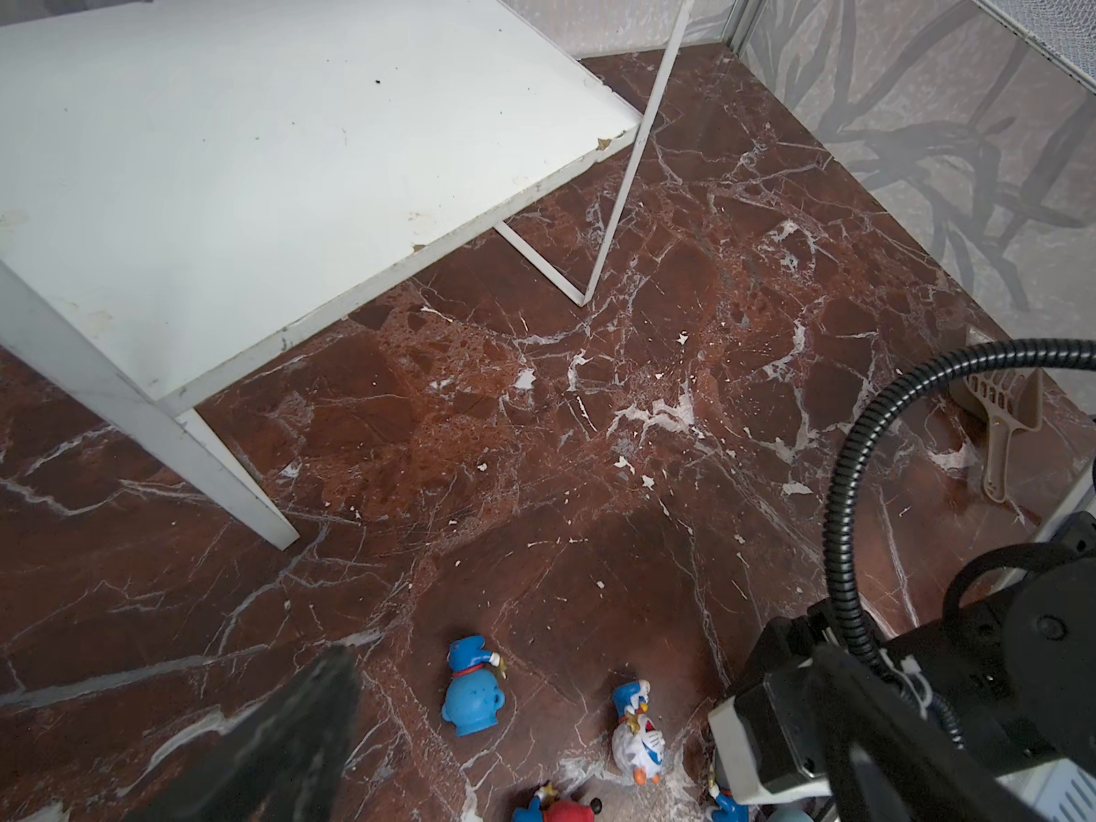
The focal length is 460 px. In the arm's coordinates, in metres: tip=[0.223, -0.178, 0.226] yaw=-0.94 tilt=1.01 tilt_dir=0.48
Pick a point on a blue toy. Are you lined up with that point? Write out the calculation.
Blue toy: at (472, 694)
Going straight down, the gripper lands at: (498, 688)
Gap right in the picture ≈ -0.014 m
Gap up in the picture ≈ -0.002 m
Picture right, in the arm's axes = (cos(yaw), sin(yaw)) = (cos(-0.94), sin(-0.94)) = (0.590, -0.808)
Picture up, in the arm's axes = (-sin(yaw), cos(yaw)) = (0.808, 0.590)
Move = gap right · picture right + gap up · picture up = -0.014 · (0.590, -0.808) + (-0.002) · (0.808, 0.590) = (-0.010, 0.010) m
New position = tip + move = (0.223, -0.178) + (-0.010, 0.010) = (0.213, -0.168) m
Distance to move = √((-0.010)² + 0.010²) = 0.014 m
Lined up (within 0.02 m)? 0.014 < 0.02, so yes
